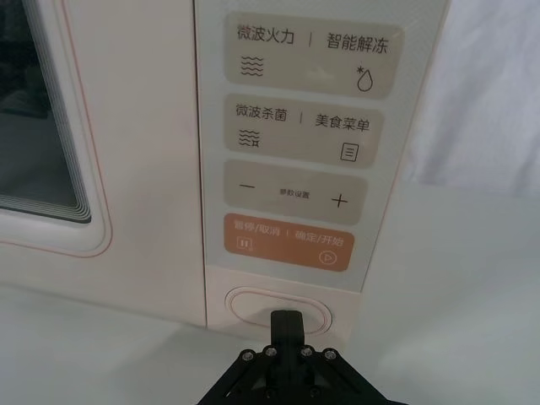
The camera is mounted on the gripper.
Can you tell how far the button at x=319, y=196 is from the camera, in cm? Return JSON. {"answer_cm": 13.8}
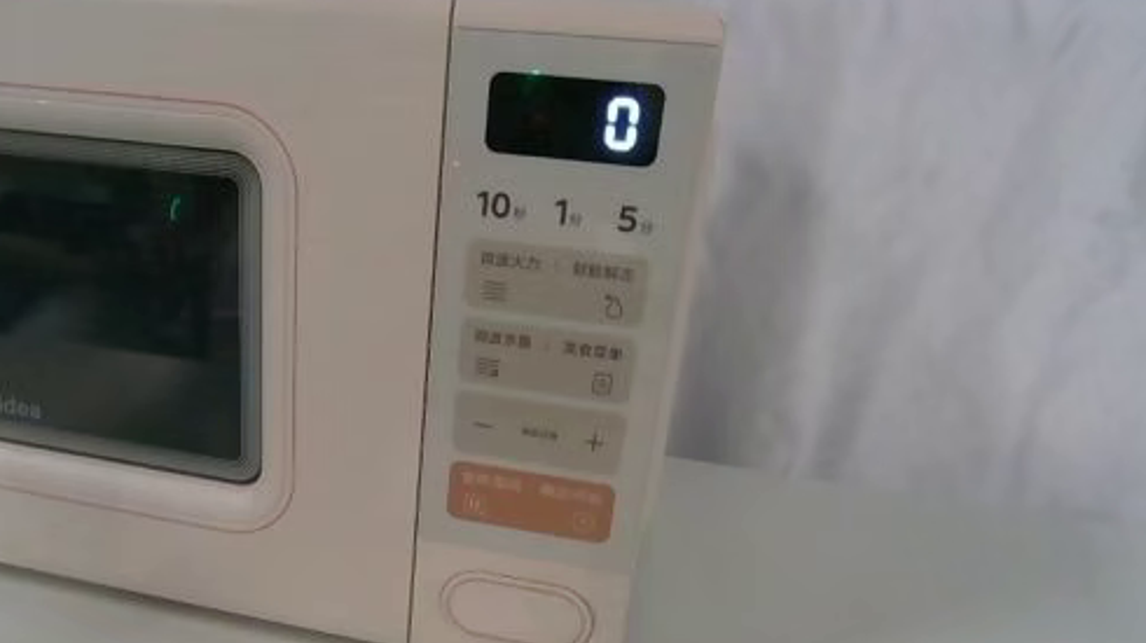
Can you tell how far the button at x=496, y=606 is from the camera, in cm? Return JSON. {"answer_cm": 35.0}
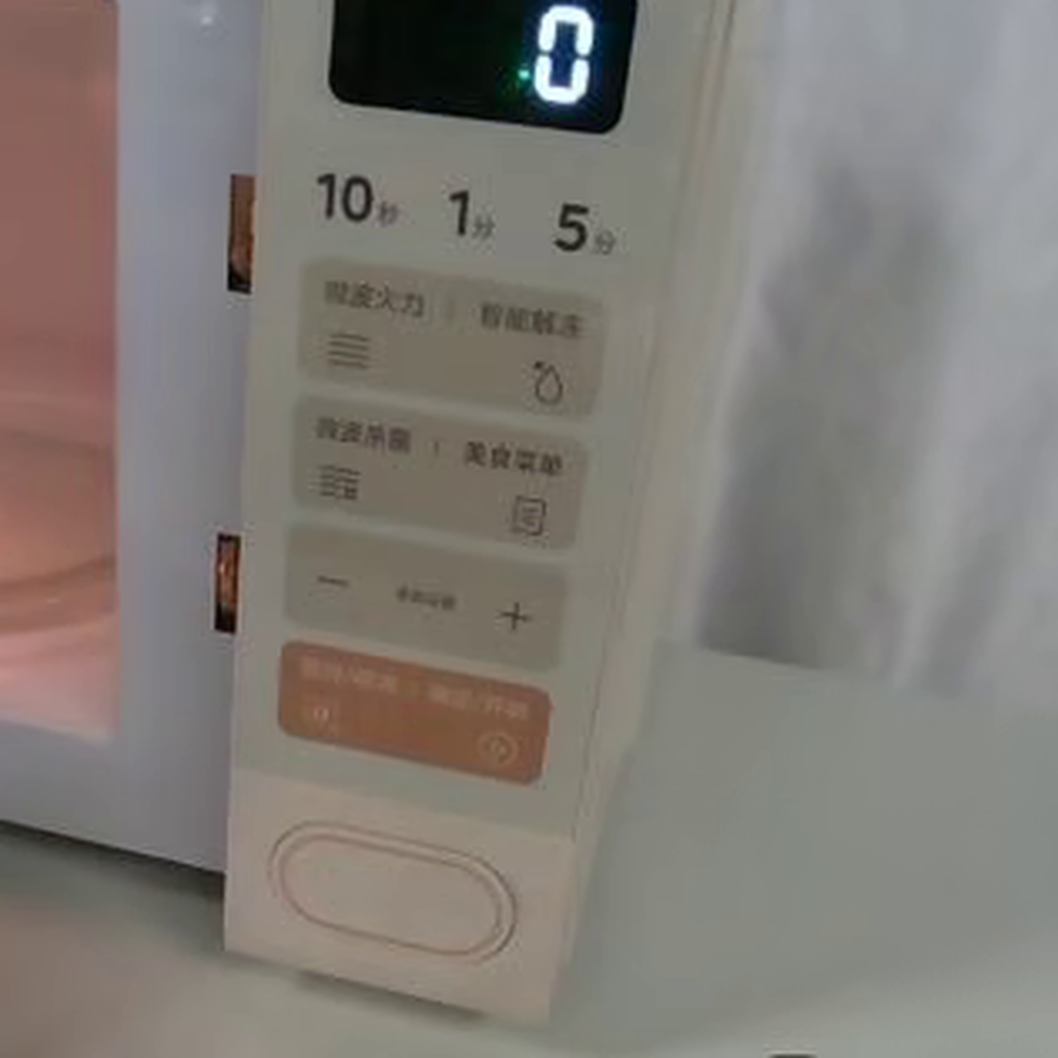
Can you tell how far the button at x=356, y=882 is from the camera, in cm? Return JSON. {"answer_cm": 30.5}
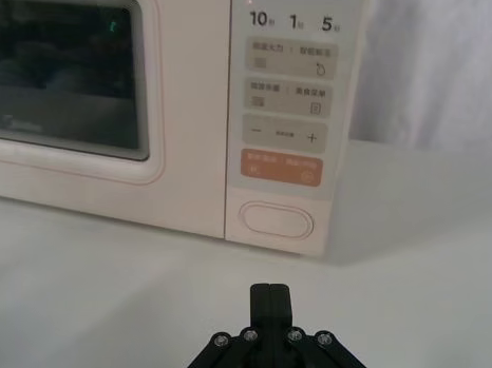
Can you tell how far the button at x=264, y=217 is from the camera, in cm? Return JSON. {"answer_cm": 32.4}
